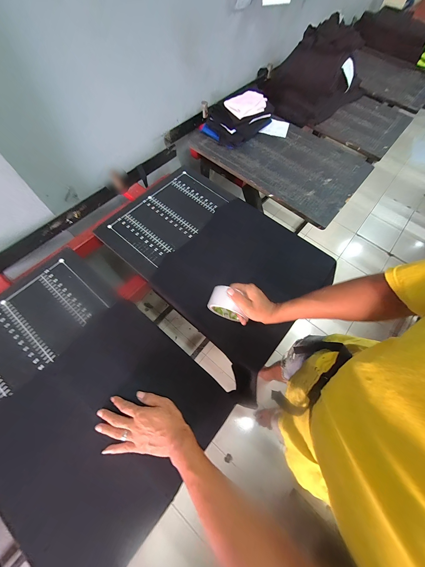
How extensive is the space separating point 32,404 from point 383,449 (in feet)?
1.92

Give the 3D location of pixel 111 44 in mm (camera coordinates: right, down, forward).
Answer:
(-301, -711, 636)

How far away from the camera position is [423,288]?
0.949 feet

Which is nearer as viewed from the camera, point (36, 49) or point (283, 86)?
point (36, 49)

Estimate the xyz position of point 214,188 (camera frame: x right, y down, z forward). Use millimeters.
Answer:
(8, -310, 698)

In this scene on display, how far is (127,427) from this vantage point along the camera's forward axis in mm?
402

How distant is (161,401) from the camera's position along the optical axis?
42.4cm

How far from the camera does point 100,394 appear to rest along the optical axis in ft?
1.48

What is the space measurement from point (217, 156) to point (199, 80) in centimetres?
33.4

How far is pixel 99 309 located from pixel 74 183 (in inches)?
24.10

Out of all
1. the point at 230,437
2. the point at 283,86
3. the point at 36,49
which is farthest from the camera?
the point at 230,437

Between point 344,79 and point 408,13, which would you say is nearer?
point 344,79

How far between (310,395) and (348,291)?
0.675ft

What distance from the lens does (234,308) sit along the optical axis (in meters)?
0.46

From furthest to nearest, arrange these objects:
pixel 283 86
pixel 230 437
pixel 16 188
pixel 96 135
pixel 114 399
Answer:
1. pixel 230 437
2. pixel 283 86
3. pixel 96 135
4. pixel 16 188
5. pixel 114 399

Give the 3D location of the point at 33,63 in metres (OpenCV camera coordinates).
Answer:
(-0.514, -0.632, 0.614)

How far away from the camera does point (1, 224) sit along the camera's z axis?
54.1cm

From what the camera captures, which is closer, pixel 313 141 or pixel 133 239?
pixel 133 239

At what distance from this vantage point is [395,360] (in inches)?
9.59

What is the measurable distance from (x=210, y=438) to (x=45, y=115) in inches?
41.15

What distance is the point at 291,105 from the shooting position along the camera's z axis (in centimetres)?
88.1

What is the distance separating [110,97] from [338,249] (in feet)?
5.78

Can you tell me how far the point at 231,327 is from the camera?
53.1cm
